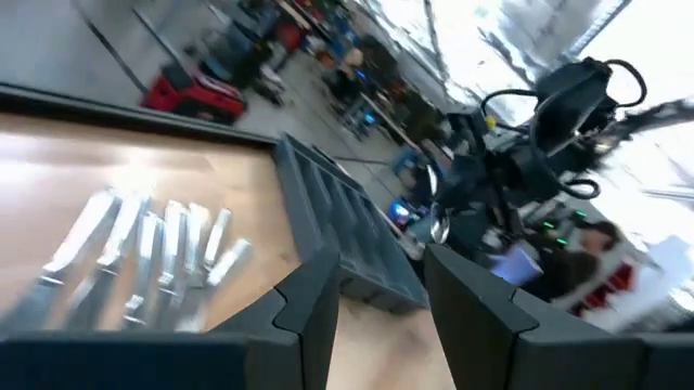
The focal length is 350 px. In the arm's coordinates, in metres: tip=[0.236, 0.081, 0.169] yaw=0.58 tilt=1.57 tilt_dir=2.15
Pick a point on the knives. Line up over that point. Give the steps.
Knives: pixel (141, 249)
Going straight down, the gripper lands: below the image
Gap right in the image ≈ -0.074 m
Gap up in the image ≈ 0.139 m
Image right, in the arm's axes = (cos(yaw), sin(yaw)) = (cos(0.58), sin(0.58)) = (0.836, 0.548)
Image up, in the arm's axes = (-sin(yaw), cos(yaw)) = (-0.548, 0.836)
Move = gap right × image right + gap up × image up = -0.074 × (0.836, 0.548) + 0.139 × (-0.548, 0.836) = (-0.138, 0.076) m
New position = tip + move = (0.236, 0.081) + (-0.138, 0.076) = (0.098, 0.157) m
Distance to move = √((-0.138)² + 0.076²) = 0.158 m
Already lined up (within 0.02 m)? 0.158 ≥ 0.02, so no
